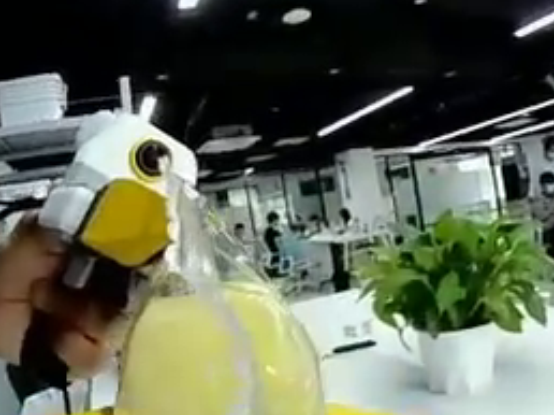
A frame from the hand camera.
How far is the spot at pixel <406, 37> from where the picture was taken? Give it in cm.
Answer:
The camera is 410.9 cm from the spot at pixel <406, 37>.
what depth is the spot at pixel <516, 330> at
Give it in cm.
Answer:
Roughly 67.1 cm from the viewpoint.
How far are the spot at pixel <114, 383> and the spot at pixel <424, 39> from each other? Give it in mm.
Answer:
Just about 4223 mm.
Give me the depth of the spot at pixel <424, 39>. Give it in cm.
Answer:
417.9 cm from the camera.
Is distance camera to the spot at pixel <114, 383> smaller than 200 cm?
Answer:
Yes
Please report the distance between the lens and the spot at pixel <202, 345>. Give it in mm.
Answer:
Roughly 80 mm.
